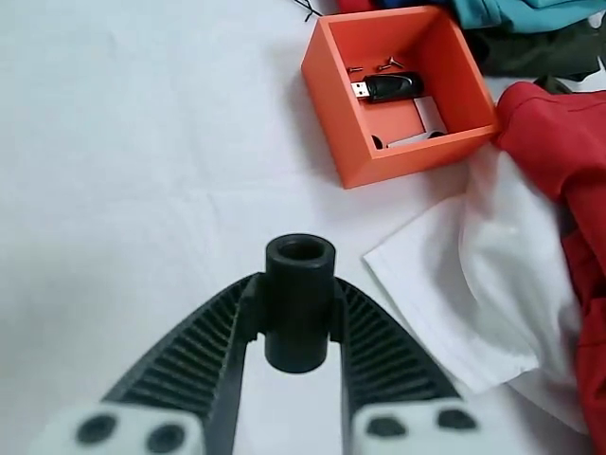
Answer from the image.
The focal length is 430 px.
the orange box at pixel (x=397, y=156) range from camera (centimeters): 25.8
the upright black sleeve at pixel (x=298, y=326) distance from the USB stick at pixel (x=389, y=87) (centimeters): 23.0
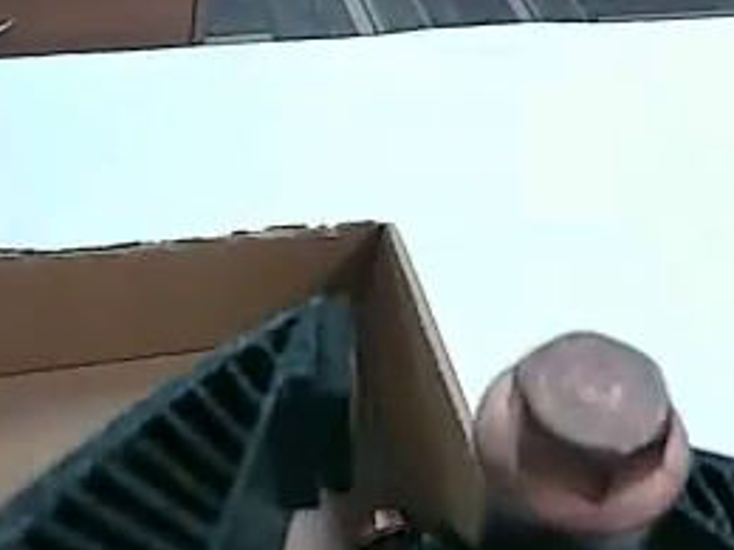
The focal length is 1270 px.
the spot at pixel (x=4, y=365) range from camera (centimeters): 37.7
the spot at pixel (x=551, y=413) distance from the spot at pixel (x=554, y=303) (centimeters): 31.4
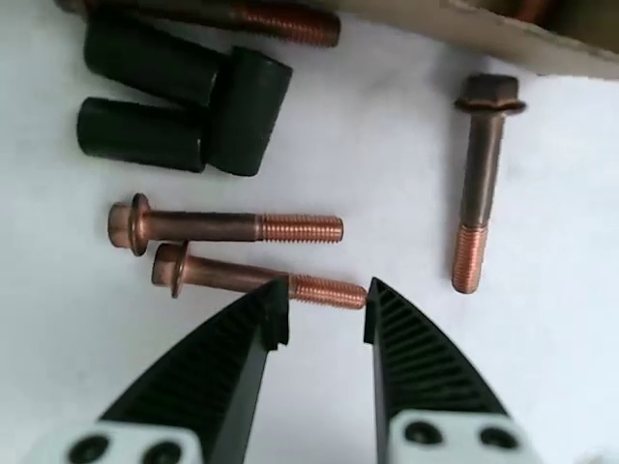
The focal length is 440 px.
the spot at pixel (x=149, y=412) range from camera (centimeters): 8.2
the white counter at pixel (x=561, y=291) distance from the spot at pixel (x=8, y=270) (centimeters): 21.1
